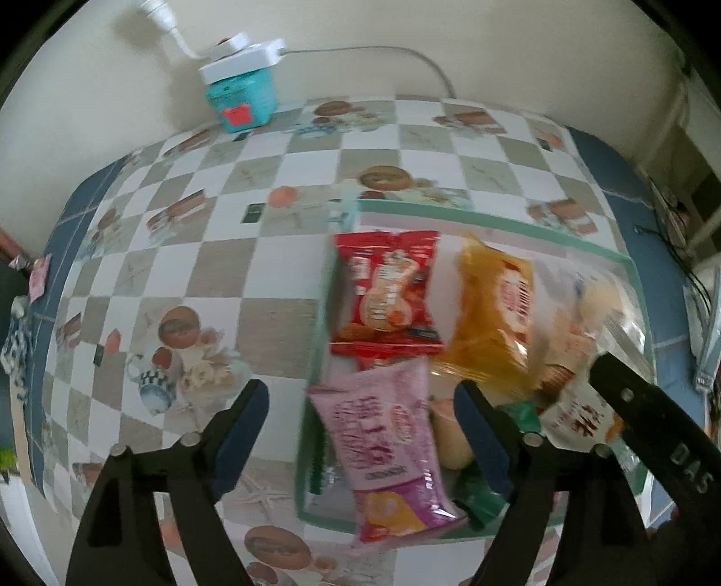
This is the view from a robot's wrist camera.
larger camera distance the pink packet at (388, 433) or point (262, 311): point (262, 311)
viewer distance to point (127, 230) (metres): 0.262
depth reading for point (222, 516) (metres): 0.149
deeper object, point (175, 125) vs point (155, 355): point (175, 125)
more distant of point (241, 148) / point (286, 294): point (241, 148)
